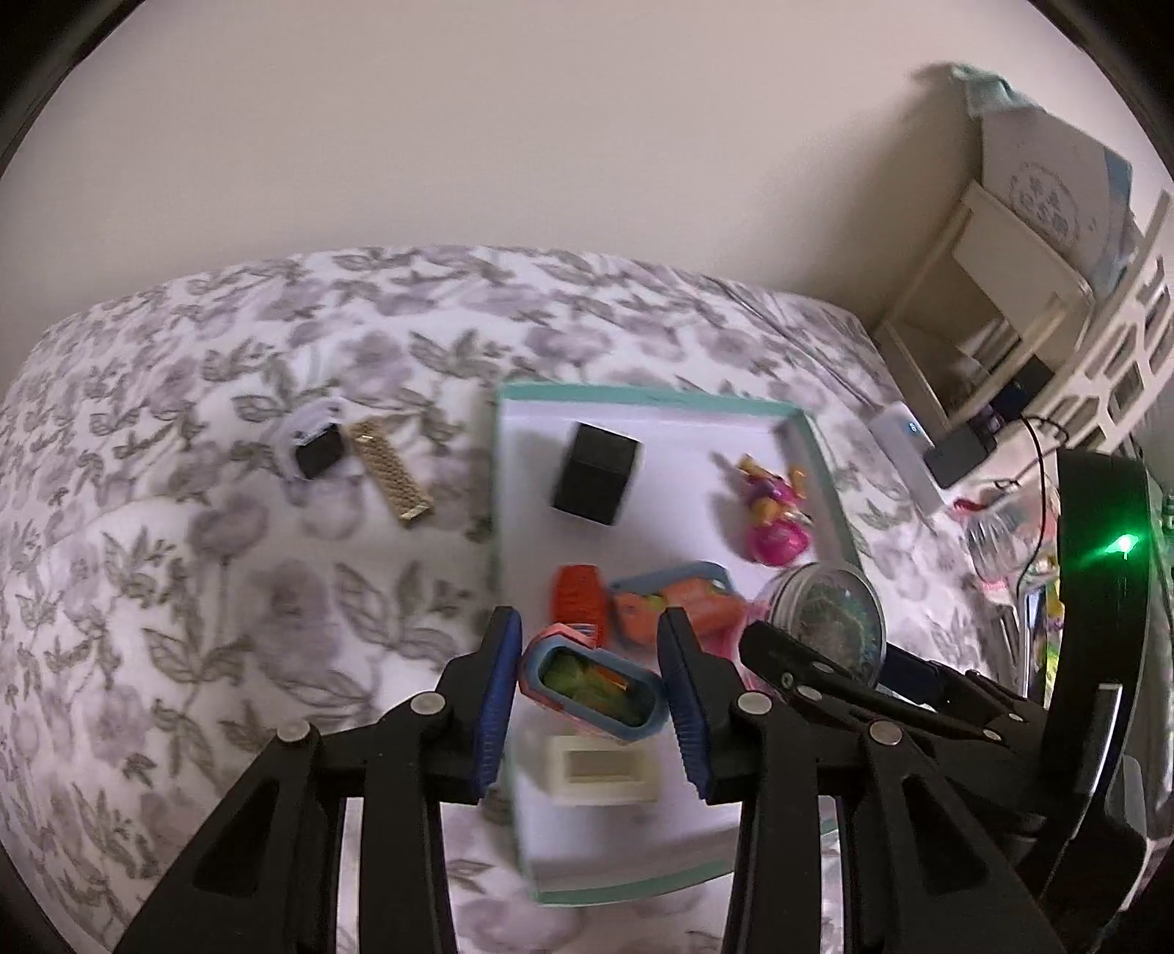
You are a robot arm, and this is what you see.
camera depth of the black cube at pixel column 601, row 459:
0.23 m.
range the floral cloth at pixel column 202, row 588 to the black cube at pixel column 601, row 459:
0.26 m.
the black cube at pixel column 601, row 459 width:
0.04 m.
